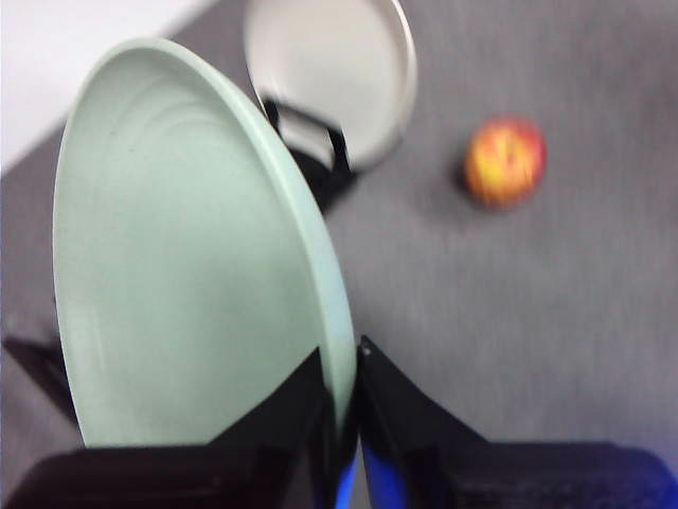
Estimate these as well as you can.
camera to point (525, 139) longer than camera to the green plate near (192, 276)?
yes
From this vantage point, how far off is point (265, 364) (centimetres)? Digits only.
16
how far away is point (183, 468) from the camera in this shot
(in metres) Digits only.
0.05
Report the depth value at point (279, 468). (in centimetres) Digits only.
6
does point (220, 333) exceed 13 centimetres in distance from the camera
yes
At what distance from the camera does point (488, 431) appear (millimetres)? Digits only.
372
